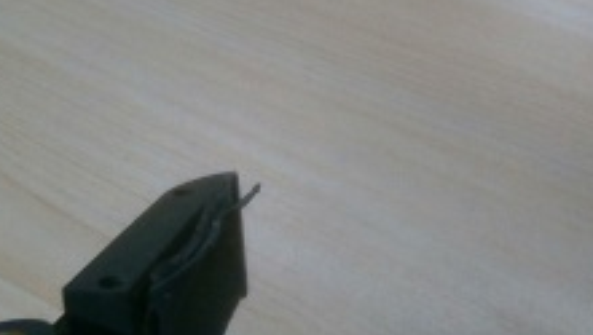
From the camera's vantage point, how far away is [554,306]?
0.12 m

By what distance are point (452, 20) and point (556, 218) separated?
7.2 centimetres

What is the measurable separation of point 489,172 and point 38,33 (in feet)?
0.49

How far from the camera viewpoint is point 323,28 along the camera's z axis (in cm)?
18.1

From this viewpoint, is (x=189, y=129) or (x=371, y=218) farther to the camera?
(x=189, y=129)

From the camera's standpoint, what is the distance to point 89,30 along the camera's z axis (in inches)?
7.85

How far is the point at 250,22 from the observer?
18.9cm

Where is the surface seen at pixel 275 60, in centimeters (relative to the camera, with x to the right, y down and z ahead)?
(-0.6, -3.2, 17.8)

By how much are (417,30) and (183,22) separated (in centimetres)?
7.4

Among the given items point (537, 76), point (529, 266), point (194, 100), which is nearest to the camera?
point (529, 266)

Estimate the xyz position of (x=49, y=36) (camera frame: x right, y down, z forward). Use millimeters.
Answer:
(-77, -42, 202)

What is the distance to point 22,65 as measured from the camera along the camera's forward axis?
7.73 inches

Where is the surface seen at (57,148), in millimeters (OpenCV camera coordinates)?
(-65, -5, 176)

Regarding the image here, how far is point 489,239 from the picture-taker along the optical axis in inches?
5.30

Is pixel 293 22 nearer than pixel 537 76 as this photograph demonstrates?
No

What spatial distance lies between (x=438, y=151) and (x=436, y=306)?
42mm

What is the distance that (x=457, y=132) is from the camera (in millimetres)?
152

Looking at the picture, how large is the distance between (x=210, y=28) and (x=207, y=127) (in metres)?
0.04

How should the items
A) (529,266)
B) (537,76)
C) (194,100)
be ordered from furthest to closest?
1. (194,100)
2. (537,76)
3. (529,266)

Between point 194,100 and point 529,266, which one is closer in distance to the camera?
point 529,266

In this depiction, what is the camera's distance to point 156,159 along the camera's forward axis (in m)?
0.17

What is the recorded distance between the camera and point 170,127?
0.17m
